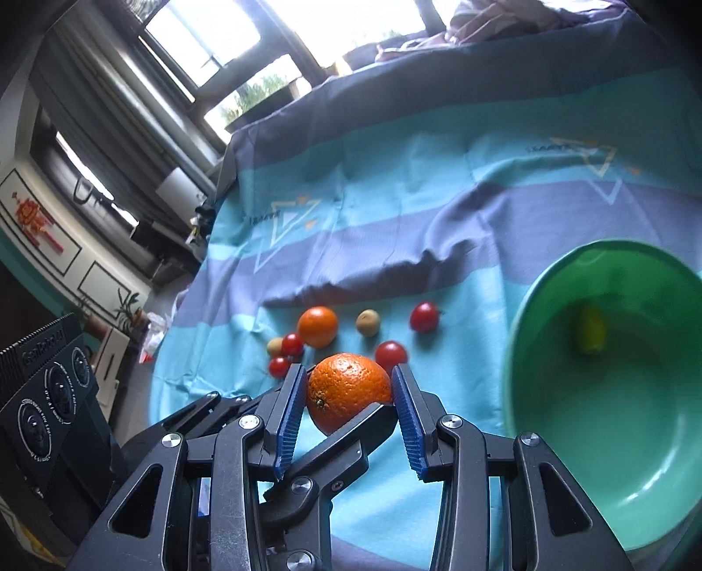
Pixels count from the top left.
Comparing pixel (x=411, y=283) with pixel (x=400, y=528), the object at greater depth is pixel (x=411, y=283).
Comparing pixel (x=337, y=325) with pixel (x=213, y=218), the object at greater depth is pixel (x=213, y=218).
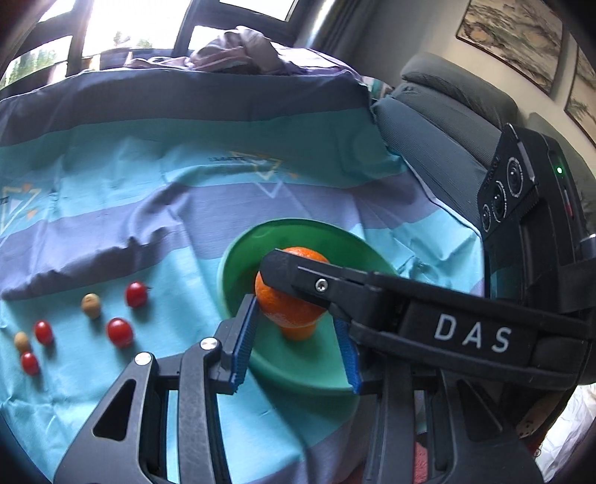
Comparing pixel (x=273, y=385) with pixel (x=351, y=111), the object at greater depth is pixel (x=351, y=111).
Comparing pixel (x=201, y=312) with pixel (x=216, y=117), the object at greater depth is pixel (x=216, y=117).
